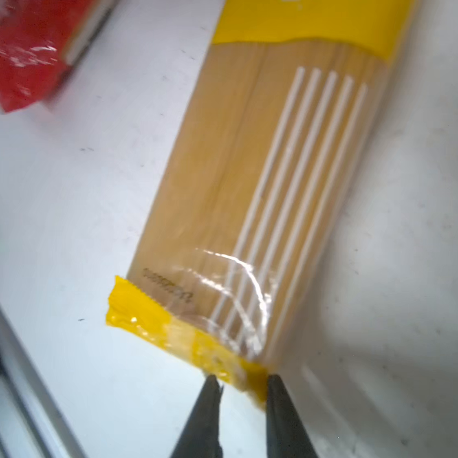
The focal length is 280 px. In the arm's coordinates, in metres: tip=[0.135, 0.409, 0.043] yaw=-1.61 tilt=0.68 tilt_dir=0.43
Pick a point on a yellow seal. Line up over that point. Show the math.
Yellow seal: at (234, 367)
Spot straight below the gripper: (239, 388)
Error right in the picture ~ -0.001 m
Error up in the picture ~ 0.006 m
Picture right, in the arm's axes = (cos(yaw), sin(yaw)) = (cos(-1.61), sin(-1.61)) = (-0.039, -0.999)
Picture up, in the arm's axes = (-sin(yaw), cos(yaw)) = (0.999, -0.039)
Move = error right * picture right + error up * picture up = -0.001 * (-0.039, -0.999) + 0.006 * (0.999, -0.039) = (0.006, 0.001) m
Goal = tip + move = (0.135, 0.409) + (0.006, 0.001) = (0.141, 0.410) m
Length of the move = sqrt(0.006**2 + 0.001**2) = 0.006 m
Lined up before the move (within 0.02 m)? 0.006 < 0.02, so yes
